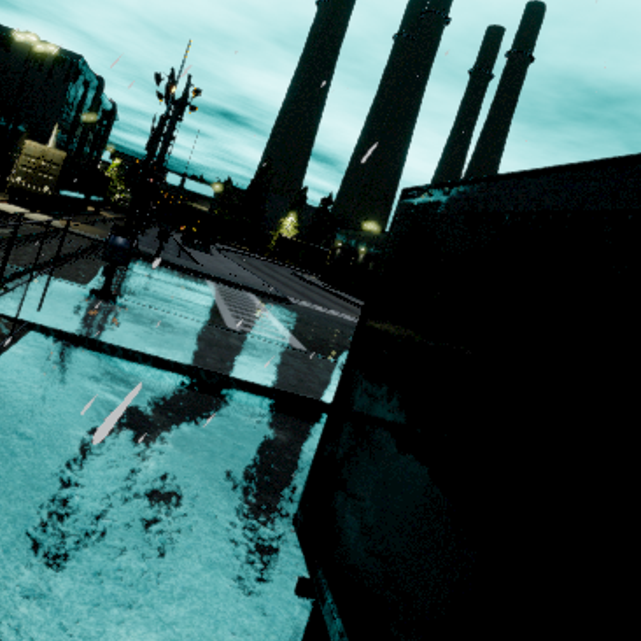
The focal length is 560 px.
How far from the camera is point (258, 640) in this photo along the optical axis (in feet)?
17.0

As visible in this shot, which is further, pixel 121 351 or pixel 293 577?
pixel 121 351

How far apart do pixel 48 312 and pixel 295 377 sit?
5.56m

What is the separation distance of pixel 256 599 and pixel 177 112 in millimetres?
29379

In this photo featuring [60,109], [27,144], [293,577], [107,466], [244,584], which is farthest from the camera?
[60,109]

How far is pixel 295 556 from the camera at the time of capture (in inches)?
264

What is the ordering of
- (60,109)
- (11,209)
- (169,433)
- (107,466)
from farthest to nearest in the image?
(60,109)
(11,209)
(169,433)
(107,466)

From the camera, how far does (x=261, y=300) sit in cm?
3010

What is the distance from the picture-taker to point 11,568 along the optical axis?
4668 millimetres

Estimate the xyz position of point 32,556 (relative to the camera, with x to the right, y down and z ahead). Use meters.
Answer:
(-2.46, 1.96, 4.95)

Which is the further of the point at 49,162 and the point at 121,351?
the point at 49,162

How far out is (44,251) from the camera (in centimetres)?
2029

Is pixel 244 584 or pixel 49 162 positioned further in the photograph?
pixel 49 162

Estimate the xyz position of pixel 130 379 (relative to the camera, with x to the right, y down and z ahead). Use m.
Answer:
(-3.60, 1.05, 10.61)

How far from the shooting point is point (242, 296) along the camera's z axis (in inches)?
1128

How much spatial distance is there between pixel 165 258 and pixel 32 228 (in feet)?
25.2

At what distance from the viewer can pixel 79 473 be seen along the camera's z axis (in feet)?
21.5

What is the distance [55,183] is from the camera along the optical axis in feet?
112

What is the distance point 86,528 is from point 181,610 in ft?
4.40

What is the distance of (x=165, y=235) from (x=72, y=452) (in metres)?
25.4

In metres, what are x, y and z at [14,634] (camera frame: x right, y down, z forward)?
(-2.17, 2.18, 4.18)

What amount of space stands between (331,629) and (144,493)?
3921 mm

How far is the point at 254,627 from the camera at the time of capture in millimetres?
5311
